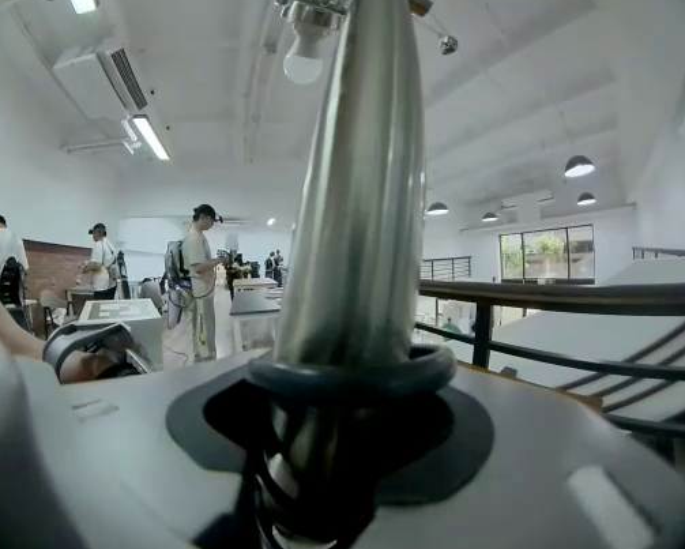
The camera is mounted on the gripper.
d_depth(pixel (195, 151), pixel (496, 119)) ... 1.5 ft.
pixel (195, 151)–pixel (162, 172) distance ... 3.0 ft.
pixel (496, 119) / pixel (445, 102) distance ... 4.0 ft.
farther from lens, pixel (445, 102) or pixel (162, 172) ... Pixel (162, 172).
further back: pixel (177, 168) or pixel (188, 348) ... Pixel (177, 168).
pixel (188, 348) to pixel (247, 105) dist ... 11.9 ft.
